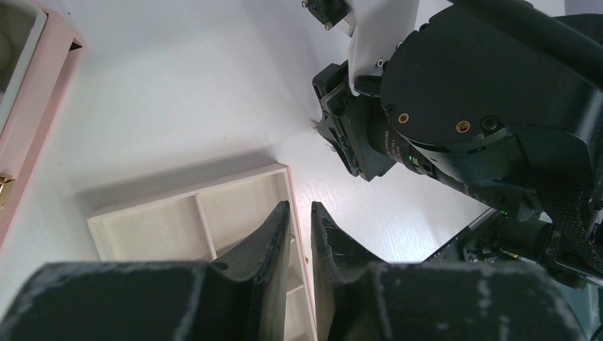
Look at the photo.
Question: Tell me the distance between the camera and the spot at (77, 186).
Answer: about 24.4 cm

Question: Estimate how far from the lens the spot at (64, 177) is.
Answer: about 24.0 cm

Question: Tell me the distance between the spot at (77, 186) and the spot at (64, 177).
Answer: about 1.2 cm

Question: Can you tell if the spot at (138, 223) is more than 10 cm away from the camera?
Answer: yes

Question: Tell me the distance from the viewpoint to the spot at (337, 268).
Answer: about 7.1 cm

